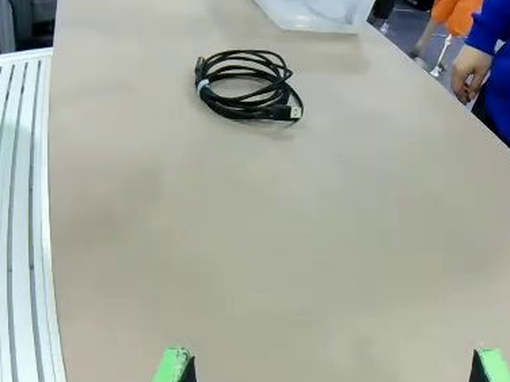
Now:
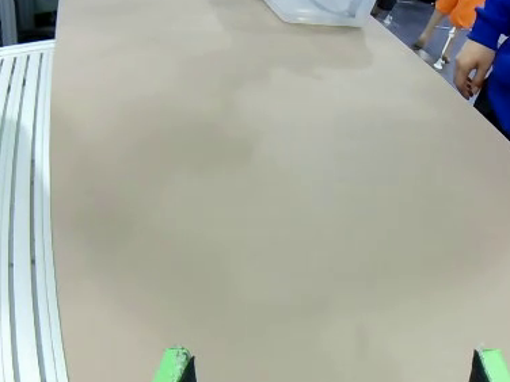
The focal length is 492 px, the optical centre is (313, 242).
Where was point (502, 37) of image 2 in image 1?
[499, 42]
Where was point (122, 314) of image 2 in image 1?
[121, 318]
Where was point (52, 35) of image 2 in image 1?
[50, 43]
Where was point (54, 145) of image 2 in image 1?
[53, 151]
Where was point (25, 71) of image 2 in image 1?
[23, 78]
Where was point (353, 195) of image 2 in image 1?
[351, 200]
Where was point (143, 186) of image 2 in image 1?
[141, 191]
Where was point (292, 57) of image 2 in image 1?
[289, 64]
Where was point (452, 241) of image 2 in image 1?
[450, 245]
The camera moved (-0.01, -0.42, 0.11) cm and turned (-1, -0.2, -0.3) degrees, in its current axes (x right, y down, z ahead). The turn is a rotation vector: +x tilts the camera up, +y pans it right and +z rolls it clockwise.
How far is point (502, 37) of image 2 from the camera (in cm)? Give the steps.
Match in image 1: (499, 42)
Lens distortion: too large to triangulate
Depth by eye ≈ 96.9 cm
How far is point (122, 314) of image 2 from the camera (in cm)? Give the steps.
Match in image 1: (121, 318)
Lens distortion: too large to triangulate
Depth by eye ≈ 35.3 cm
